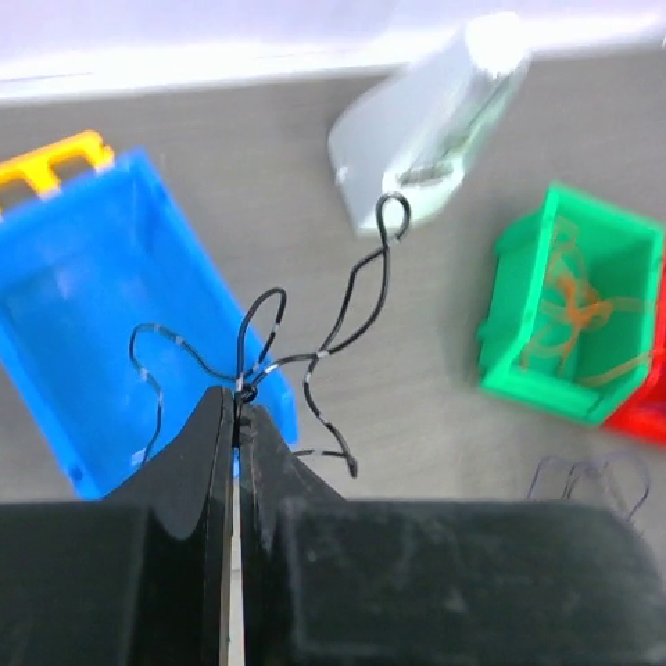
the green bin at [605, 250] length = 18.9 centimetres
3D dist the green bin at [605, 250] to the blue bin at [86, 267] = 48.2 centimetres
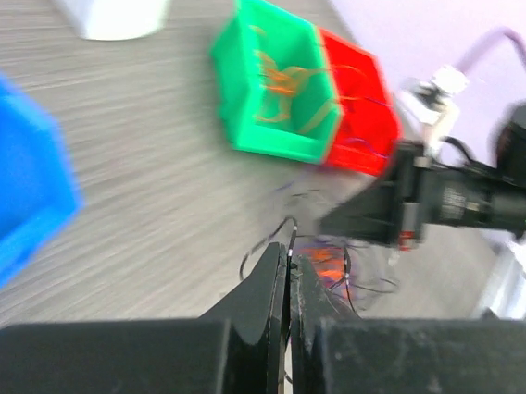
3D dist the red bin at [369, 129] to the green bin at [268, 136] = 20.2 centimetres
